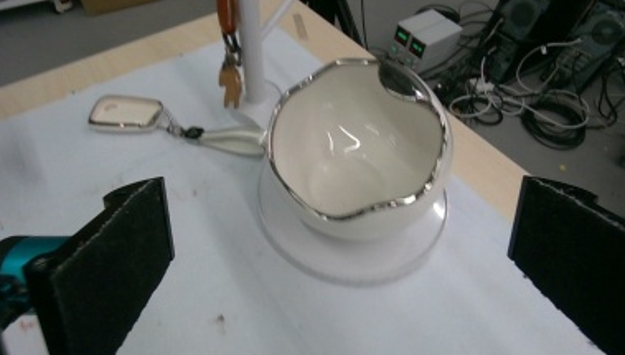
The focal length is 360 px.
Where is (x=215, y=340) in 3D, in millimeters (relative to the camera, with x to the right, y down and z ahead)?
(-69, 116, 251)

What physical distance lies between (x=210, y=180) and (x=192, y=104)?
0.105 meters

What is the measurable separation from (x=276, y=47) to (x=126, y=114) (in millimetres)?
201

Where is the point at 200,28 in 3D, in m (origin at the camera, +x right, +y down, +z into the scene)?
(-0.157, -0.208, 0.495)

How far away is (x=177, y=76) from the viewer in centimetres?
41.0

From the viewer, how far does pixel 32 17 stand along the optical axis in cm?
153.9

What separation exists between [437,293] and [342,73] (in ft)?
0.609

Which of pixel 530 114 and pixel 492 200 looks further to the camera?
pixel 530 114

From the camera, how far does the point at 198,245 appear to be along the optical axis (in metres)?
0.291

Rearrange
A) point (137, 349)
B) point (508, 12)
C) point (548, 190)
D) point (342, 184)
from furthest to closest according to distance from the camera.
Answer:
point (508, 12), point (342, 184), point (137, 349), point (548, 190)

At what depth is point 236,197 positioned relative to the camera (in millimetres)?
320

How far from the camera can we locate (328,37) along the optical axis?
19.82 inches

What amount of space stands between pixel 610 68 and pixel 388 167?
1549 mm

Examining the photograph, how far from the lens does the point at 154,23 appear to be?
156.0 cm

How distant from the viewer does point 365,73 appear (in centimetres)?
27.2

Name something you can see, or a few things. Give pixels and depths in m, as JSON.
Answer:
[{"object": "bowl", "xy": [357, 156], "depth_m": 0.321}, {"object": "fob", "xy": [126, 111], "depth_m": 0.355}, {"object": "hanging charm", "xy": [231, 73], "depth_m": 0.322}]

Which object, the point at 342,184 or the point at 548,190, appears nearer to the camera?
the point at 548,190

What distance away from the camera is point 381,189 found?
0.306m
